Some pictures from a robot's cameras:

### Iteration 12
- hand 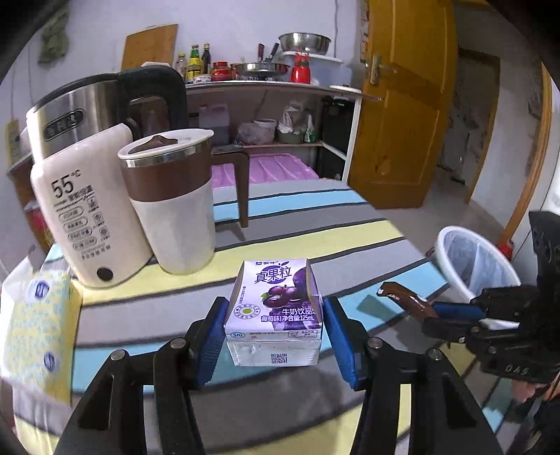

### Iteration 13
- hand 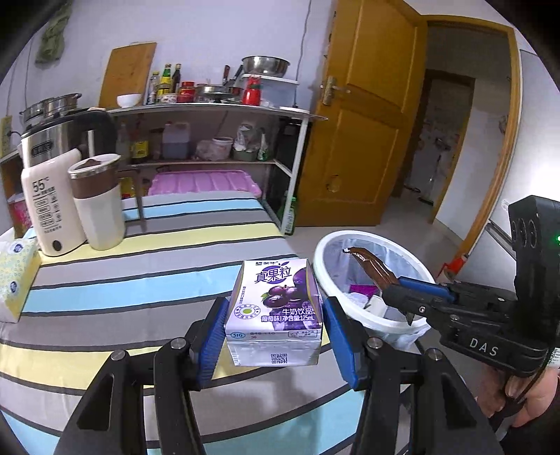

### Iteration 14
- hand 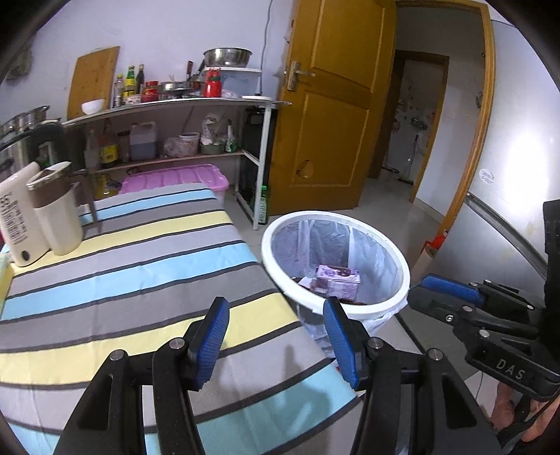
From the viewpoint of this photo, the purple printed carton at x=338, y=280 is 13.4 inches away.
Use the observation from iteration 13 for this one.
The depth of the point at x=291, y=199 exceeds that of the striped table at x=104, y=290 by 36.5 inches.
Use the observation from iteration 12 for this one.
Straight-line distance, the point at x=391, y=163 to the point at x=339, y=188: 40.6 inches.
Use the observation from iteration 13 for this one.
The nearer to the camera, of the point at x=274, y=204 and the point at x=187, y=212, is the point at x=187, y=212.
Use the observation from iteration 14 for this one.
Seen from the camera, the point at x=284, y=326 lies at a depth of 8.4 inches.
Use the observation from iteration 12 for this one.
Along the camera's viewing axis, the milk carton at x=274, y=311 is 4.3 inches out.
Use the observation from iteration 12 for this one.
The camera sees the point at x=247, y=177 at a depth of 8.0 inches.
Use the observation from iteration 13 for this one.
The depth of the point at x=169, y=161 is 40.3 inches.
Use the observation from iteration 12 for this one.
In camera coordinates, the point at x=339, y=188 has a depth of 15.6 inches.
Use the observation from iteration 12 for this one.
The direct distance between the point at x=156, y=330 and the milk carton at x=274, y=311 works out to 5.0 inches.
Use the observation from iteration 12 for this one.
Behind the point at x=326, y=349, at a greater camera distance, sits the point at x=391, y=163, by 38.6 inches.
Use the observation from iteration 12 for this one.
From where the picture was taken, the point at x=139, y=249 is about 8.0 inches away.
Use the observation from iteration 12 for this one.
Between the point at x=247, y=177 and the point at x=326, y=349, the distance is 6.9 inches.
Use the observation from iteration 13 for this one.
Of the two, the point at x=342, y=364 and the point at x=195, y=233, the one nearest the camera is the point at x=342, y=364.
